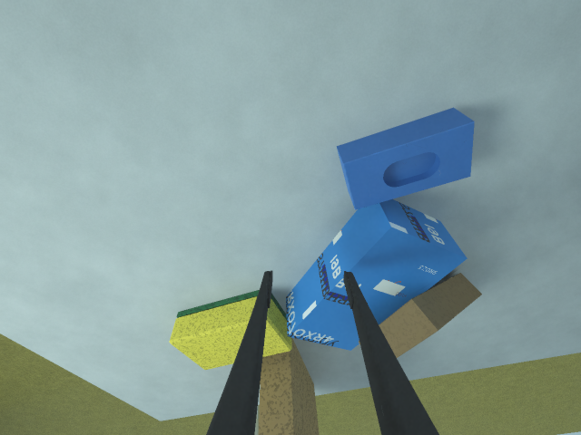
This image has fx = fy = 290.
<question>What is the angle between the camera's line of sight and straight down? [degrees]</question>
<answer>~39°</answer>
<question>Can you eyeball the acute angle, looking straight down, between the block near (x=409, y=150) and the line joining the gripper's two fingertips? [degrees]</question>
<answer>~19°</answer>
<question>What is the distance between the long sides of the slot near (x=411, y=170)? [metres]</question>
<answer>~0.018 metres</answer>
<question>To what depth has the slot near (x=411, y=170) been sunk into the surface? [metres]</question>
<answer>~0.006 metres</answer>
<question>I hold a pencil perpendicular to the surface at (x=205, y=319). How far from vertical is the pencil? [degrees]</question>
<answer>~90°</answer>
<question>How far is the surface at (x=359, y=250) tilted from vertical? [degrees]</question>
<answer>~0°</answer>
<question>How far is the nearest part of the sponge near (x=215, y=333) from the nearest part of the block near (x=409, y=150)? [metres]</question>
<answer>~0.122 metres</answer>
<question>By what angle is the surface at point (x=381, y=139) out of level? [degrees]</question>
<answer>~90°</answer>
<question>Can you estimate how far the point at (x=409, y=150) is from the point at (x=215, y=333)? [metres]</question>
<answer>~0.213 metres</answer>
